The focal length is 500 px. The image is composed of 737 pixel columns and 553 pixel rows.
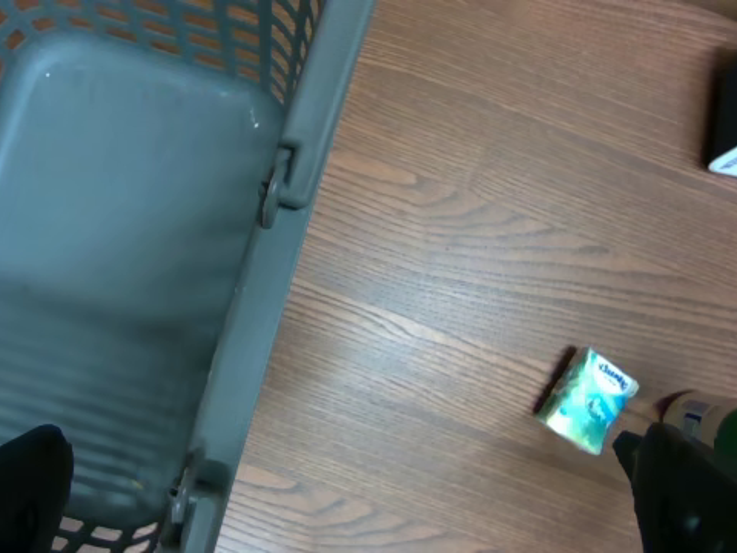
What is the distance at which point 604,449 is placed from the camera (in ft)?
1.485

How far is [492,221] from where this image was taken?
0.454 metres

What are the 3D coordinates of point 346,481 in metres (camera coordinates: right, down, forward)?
(-0.020, 0.174, 0.422)

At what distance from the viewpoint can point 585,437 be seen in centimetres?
41.8

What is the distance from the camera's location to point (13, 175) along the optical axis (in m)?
0.382

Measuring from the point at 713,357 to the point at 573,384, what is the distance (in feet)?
0.505

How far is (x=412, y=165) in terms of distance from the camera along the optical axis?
1.469ft

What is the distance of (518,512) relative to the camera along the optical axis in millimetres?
439

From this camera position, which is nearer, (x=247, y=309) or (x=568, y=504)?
(x=247, y=309)

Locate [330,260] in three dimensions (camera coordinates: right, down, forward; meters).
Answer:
(-0.033, -0.014, 0.432)

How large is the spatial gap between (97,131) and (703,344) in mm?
563

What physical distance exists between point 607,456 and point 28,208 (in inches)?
21.04

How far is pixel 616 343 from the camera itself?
46.1cm

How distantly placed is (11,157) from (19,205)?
0.130ft

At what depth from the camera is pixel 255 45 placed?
348mm

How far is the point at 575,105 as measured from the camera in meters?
0.472

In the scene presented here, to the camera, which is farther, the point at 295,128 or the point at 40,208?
the point at 40,208

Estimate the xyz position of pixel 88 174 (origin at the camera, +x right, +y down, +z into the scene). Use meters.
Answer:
(-0.228, -0.083, 0.390)

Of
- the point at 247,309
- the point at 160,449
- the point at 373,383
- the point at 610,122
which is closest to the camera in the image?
the point at 247,309

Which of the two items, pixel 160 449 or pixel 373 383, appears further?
pixel 373 383

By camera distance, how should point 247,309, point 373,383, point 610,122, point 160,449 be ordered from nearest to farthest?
point 247,309, point 160,449, point 373,383, point 610,122

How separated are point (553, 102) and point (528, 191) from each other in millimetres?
87

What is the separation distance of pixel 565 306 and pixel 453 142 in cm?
17.8
